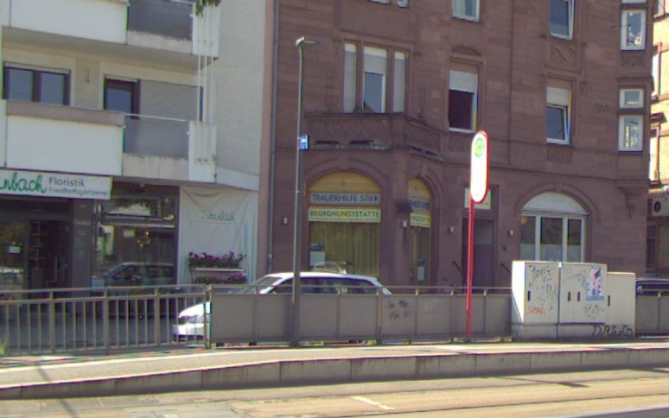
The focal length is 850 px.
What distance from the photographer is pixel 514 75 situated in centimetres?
2719

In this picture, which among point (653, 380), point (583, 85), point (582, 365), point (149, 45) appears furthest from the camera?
point (583, 85)

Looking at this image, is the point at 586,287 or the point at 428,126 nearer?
the point at 586,287

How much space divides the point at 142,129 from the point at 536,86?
12.5 m

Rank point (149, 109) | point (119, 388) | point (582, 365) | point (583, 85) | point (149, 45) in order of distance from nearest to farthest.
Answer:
1. point (119, 388)
2. point (582, 365)
3. point (149, 45)
4. point (149, 109)
5. point (583, 85)

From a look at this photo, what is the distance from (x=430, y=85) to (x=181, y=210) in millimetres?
8342

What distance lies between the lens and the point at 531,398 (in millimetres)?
10149

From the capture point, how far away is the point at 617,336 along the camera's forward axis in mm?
15895

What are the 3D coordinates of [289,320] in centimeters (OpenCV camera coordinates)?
(-66, 169, 1349)

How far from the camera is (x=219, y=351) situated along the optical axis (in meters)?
12.1

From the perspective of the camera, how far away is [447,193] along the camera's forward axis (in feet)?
85.7

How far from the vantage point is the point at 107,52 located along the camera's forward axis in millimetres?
22301

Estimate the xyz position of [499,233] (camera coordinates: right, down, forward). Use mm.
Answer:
(5284, 740, 26779)

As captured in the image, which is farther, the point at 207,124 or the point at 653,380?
the point at 207,124

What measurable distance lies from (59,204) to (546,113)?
752 inches

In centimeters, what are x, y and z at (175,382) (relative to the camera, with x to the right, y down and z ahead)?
(-191, 205, 1073)

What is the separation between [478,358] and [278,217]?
40.5ft

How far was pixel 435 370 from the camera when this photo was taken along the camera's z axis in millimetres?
12074

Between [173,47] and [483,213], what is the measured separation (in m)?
10.7

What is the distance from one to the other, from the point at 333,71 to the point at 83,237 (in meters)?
8.06

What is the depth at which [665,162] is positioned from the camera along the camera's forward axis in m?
36.0

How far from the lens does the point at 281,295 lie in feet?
44.9

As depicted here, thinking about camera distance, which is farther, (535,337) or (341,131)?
(341,131)
